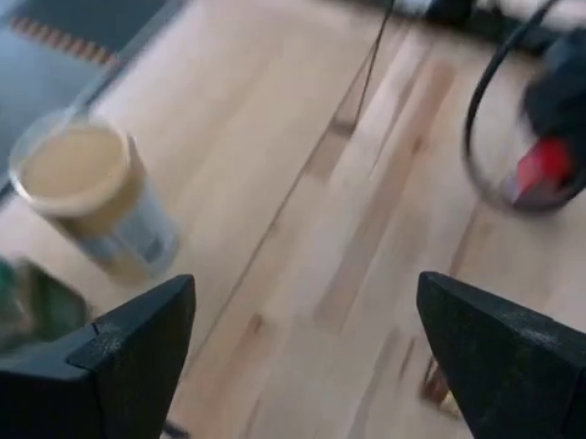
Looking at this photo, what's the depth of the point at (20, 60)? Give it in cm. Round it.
162
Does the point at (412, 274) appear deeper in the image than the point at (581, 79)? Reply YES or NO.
YES
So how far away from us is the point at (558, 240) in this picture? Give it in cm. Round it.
47
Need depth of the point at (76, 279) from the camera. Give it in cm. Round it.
27
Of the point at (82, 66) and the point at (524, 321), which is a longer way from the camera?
point at (82, 66)
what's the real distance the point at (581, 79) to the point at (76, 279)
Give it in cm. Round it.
43
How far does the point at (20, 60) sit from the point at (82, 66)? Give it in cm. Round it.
29
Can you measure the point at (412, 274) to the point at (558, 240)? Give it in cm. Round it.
18
